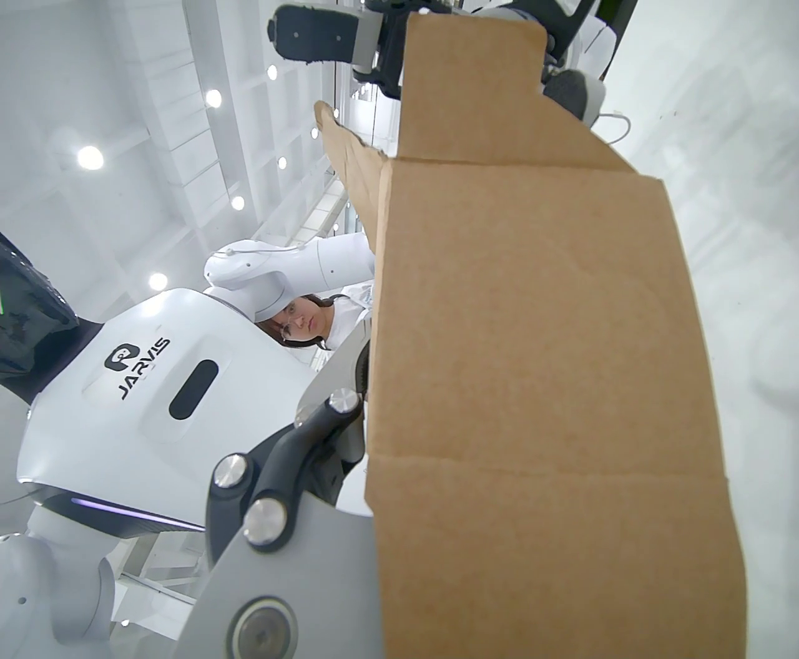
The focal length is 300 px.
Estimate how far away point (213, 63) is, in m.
3.660
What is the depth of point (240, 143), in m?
4.283
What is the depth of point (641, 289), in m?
0.057
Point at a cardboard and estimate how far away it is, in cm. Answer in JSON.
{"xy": [547, 495], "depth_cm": 4.7}
